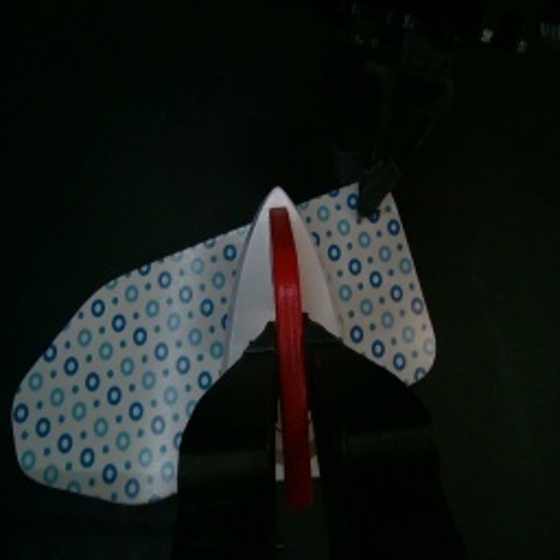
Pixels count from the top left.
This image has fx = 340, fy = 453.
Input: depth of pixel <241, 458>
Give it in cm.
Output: 7.2 centimeters
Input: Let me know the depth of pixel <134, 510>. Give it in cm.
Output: 22.8 centimeters
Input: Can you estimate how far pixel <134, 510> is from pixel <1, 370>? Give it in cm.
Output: 11.9 centimeters
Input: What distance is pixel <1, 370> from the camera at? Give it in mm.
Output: 237 millimeters
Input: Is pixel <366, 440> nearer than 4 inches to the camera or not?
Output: yes
